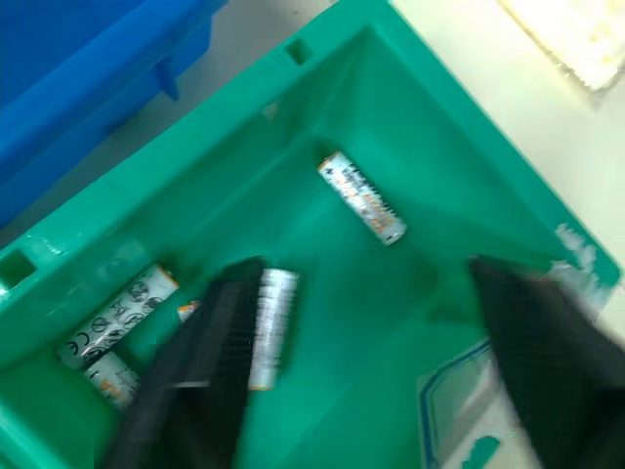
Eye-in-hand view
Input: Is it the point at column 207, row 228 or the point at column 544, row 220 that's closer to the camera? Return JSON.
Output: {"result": "point at column 544, row 220"}
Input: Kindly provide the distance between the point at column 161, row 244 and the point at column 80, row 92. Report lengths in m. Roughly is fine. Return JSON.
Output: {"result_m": 0.06}
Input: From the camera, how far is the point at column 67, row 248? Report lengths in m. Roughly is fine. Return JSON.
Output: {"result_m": 0.09}
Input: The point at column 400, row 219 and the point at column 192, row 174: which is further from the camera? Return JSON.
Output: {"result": "point at column 400, row 219"}
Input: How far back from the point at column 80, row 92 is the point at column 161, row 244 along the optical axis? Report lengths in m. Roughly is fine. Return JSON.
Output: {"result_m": 0.05}
